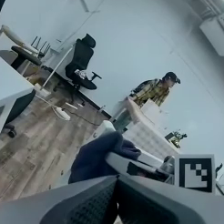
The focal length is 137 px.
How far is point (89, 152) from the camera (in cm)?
24.6
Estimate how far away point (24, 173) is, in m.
0.838
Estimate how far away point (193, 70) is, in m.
2.796
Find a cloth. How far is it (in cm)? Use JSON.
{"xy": [96, 157], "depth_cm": 24.5}
